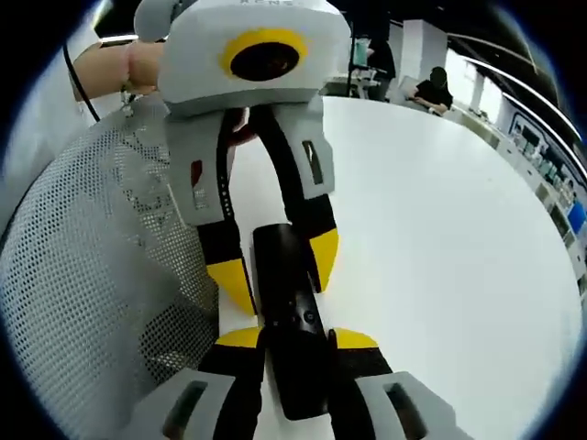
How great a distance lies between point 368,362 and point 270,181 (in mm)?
210

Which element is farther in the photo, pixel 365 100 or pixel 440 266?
pixel 365 100

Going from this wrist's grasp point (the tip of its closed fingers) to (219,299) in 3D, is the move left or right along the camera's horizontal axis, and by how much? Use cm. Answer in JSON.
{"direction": "left", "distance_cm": 7.0}

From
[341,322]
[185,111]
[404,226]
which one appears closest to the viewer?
[185,111]

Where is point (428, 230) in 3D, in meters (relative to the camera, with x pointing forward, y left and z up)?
(0.177, -0.148, 0.005)

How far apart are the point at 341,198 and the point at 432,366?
0.189 m

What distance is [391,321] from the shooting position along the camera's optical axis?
0.123 meters

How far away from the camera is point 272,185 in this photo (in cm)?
22.3

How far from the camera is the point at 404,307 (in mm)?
129

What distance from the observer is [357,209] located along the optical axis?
0.645 feet

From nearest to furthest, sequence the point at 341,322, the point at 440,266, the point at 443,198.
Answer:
1. the point at 341,322
2. the point at 440,266
3. the point at 443,198

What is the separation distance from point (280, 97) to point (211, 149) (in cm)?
4.5

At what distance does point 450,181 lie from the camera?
0.242 m

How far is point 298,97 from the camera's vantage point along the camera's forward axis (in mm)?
86

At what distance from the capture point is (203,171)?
3.51 inches

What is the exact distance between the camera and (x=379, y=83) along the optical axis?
1.475m

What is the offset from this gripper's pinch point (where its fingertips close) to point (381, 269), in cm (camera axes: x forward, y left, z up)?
(2.5, -6.2, 2.6)

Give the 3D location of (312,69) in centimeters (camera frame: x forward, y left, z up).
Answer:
(6.0, -0.7, 7.1)

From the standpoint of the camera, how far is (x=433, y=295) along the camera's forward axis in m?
0.132

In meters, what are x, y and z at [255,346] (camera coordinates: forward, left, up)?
(0.083, 0.020, -0.056)

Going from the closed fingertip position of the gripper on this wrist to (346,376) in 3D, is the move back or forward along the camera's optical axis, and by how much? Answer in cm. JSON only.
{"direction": "back", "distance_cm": 6.8}

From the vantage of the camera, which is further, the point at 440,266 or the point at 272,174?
the point at 272,174

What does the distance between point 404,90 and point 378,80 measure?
315mm

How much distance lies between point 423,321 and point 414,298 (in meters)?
0.022

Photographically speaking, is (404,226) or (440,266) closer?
(440,266)

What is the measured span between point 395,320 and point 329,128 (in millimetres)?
353

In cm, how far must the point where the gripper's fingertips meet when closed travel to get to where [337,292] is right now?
2.7
